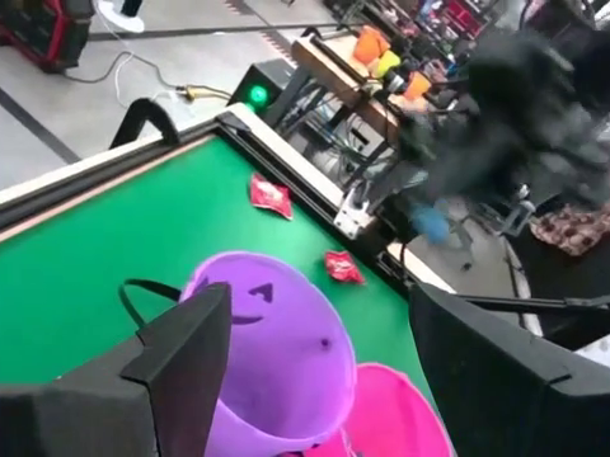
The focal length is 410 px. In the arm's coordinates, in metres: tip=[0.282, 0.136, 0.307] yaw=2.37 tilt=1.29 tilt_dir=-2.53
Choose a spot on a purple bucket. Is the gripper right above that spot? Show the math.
Purple bucket: at (290, 378)
Going straight down, the gripper lands: below the picture
Gap right in the picture ≈ 0.157 m
Gap up in the picture ≈ 0.164 m
Picture right, in the arm's axes = (cos(yaw), sin(yaw)) = (cos(2.37), sin(2.37)) = (-0.717, 0.697)
Picture up, in the arm's axes = (-sin(yaw), cos(yaw)) = (-0.697, -0.717)
Move = gap right · picture right + gap up · picture up = 0.157 · (-0.717, 0.697) + 0.164 · (-0.697, -0.717) = (-0.227, -0.008) m
New position = tip + move = (0.282, 0.136) + (-0.227, -0.008) = (0.055, 0.128) m
Distance to move = √((-0.227)² + (-0.008)²) = 0.227 m
Lined up (within 0.02 m)? 0.227 ≥ 0.02, so no
